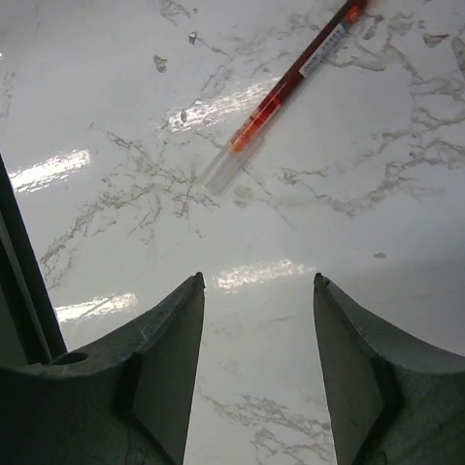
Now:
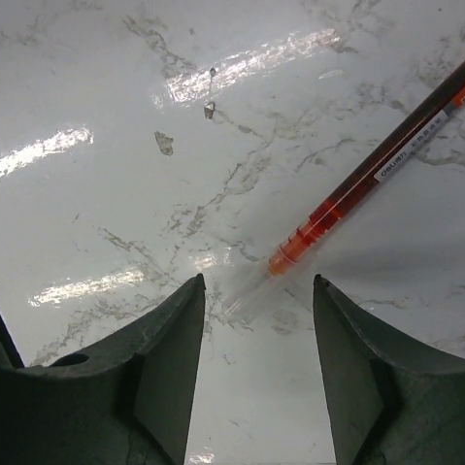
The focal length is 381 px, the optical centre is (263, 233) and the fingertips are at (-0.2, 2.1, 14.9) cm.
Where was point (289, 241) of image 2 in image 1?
[244, 125]
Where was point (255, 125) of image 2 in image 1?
[223, 47]
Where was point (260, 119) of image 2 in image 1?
[226, 42]
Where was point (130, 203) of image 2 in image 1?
[132, 111]
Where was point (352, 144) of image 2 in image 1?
[288, 56]
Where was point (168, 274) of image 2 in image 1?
[157, 165]
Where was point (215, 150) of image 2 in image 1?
[196, 67]
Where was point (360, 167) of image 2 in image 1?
[291, 68]
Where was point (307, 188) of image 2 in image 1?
[258, 89]
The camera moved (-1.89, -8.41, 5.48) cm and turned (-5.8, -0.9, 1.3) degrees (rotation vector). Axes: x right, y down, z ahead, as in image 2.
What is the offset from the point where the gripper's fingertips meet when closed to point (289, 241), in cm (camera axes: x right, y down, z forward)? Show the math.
Match in image 1: (244, 125)
Lens distortion: small
Corrected for the turn = (244, 125) rotated by (5.8, 0.9, -1.3) degrees = (246, 82)
Parallax in y = 82 - 241 = -159 px
Pixels from centre = 82 - 233 = -151 px
Depth = (focal length * move down - pixels from centre * move ahead) / parallax = (381 * (-8.41) - (-151) * 5.48) / (-159) = (-3204.21 - (-827.48)) / (-159) = -2376.73 / (-159) = 14.9 cm
Right of the camera = (x - centre x) * depth / focal length = (289 - 263) * 14.9 / 381 = 1.0 cm
Down from the camera = (y - centre y) * depth / focal length = (241 - 233) * 14.9 / 381 = 0.3 cm
From the fingertips = (right, down, depth) - fingertips = (1.0, 0.3, 14.9) - (-0.2, 2.1, 14.9) = (1.2, -1.8, 0.0) cm
Would closing now pinch that exact spot? maybe
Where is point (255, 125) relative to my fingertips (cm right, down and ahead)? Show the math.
Match in image 1: (223, 47)
Lens distortion: small
Corrected for the turn = (223, 47) rotated by (5.8, 0.9, -1.3) degrees = (222, -2)
Parallax in y = -2 - 125 = -127 px
Pixels from centre = -2 - 233 = -235 px
Depth = (focal length * move down - pixels from centre * move ahead) / parallax = (381 * (-8.41) - (-235) * 5.48) / (-127) = (-3204.21 - (-1287.8)) / (-127) = -1916.41 / (-127) = 15.1 cm
Right of the camera = (x - centre x) * depth / focal length = (255 - 263) * 15.1 / 381 = -0.3 cm
Down from the camera = (y - centre y) * depth / focal length = (125 - 233) * 15.1 / 381 = -4.3 cm
From the fingertips = (right, down, depth) - fingertips = (-0.3, -4.3, 15.1) - (-0.2, 2.1, 14.9) = (-0.1, -6.4, 0.2) cm
Would closing now pinch that exact spot? no
